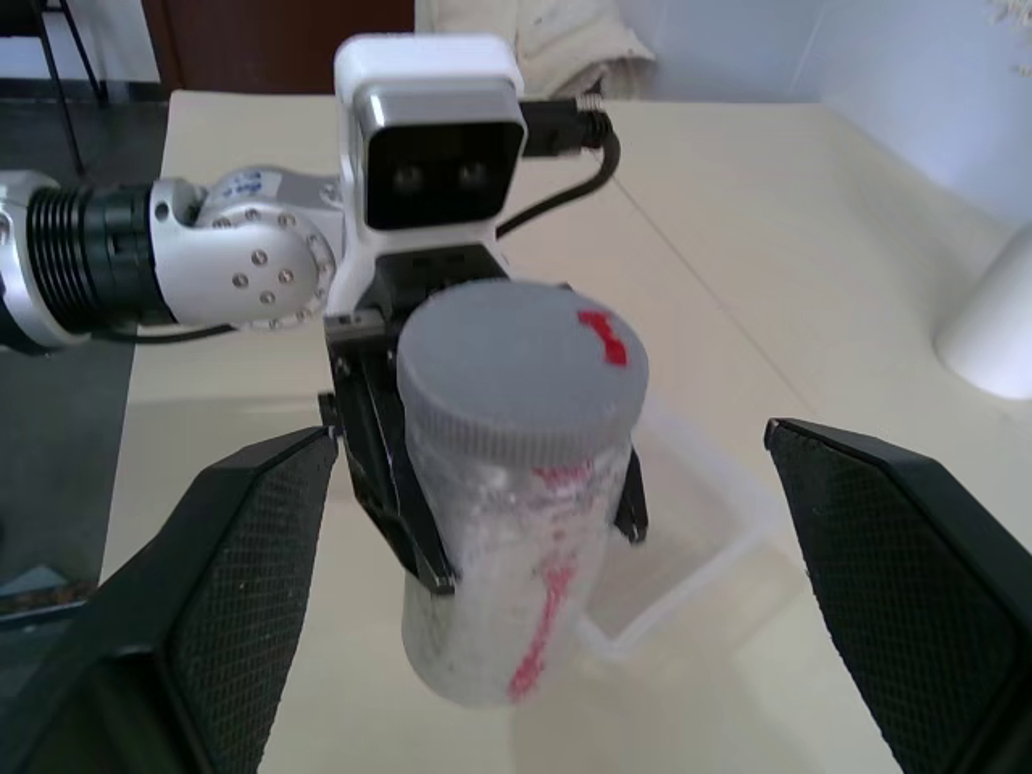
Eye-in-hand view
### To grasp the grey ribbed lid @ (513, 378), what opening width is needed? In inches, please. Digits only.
1.7

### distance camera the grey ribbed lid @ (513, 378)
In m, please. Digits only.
0.111

